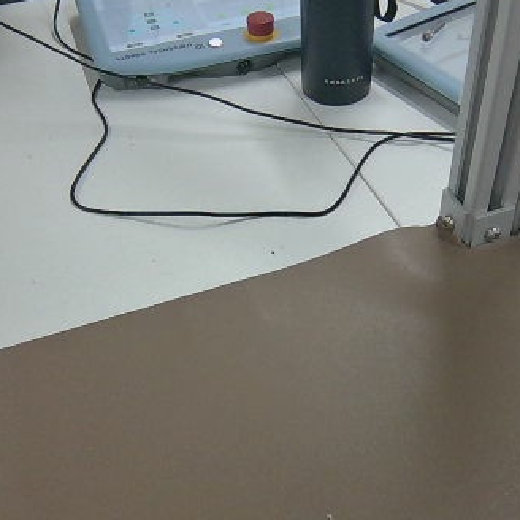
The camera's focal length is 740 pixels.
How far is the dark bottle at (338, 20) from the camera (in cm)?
69.8
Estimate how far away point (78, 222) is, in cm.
63.2
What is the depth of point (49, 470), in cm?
34.3
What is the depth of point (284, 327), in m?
0.399
